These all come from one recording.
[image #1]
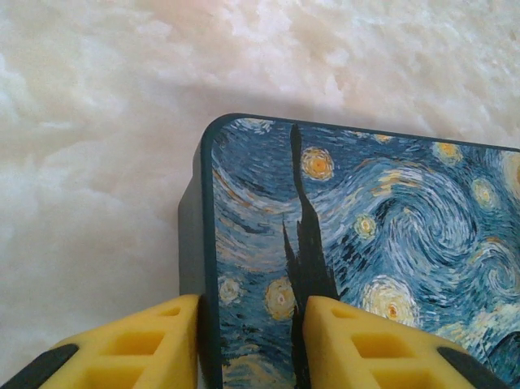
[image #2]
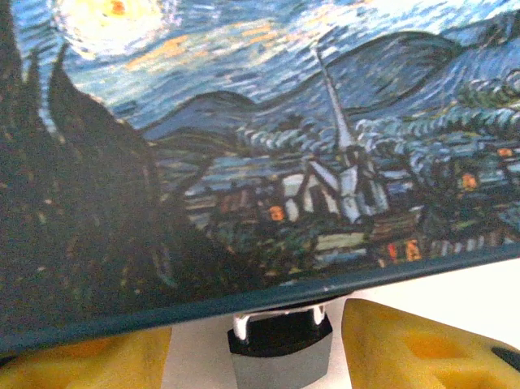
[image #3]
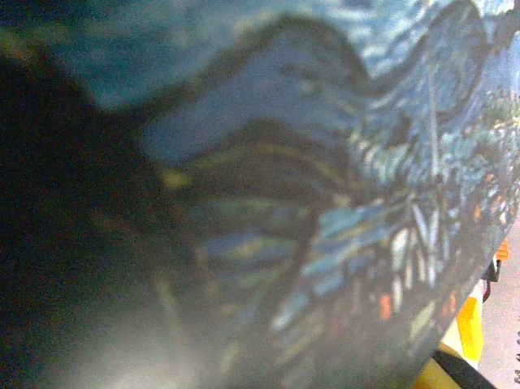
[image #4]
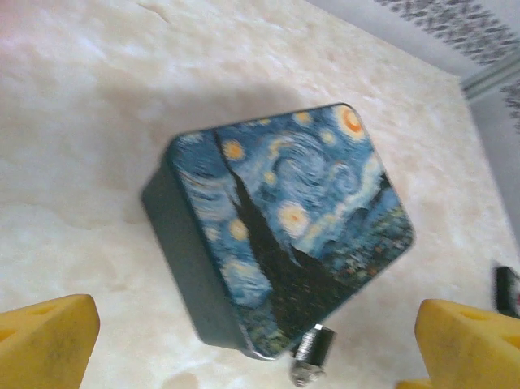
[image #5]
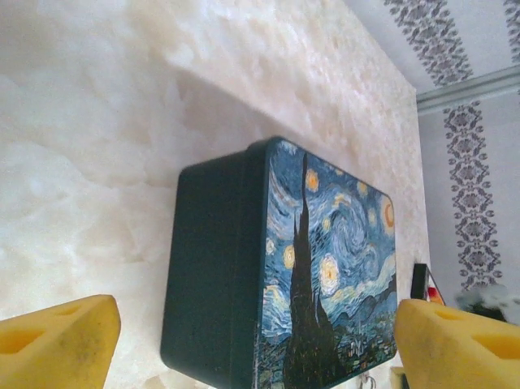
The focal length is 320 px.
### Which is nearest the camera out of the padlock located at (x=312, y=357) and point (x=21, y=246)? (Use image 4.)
Point (x=21, y=246).

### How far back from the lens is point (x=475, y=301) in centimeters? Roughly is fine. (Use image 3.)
37 centimetres.

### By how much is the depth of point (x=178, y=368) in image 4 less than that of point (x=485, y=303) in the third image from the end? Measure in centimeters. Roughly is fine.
31 centimetres.

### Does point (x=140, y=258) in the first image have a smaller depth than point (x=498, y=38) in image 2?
No.

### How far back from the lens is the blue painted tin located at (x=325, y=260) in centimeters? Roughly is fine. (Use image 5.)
18 centimetres.

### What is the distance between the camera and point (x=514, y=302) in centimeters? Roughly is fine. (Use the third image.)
49 centimetres.

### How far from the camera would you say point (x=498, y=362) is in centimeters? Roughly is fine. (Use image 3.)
50 centimetres.

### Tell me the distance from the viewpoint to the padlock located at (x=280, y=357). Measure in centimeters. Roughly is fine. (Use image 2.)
8 centimetres.

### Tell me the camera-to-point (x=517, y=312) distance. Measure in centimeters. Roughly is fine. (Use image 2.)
13 centimetres.

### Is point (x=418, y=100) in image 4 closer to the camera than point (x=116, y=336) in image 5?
No.

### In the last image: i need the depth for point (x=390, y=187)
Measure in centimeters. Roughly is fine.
50 centimetres.

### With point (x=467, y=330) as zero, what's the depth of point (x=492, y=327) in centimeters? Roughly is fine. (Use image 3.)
14 centimetres.

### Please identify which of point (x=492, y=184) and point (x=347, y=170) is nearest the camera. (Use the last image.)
Point (x=347, y=170).

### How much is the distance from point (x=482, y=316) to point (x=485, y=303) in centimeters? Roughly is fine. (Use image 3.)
2 centimetres.

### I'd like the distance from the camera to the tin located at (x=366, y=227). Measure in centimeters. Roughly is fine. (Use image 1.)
11 centimetres.

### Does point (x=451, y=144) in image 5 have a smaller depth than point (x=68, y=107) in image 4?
No.

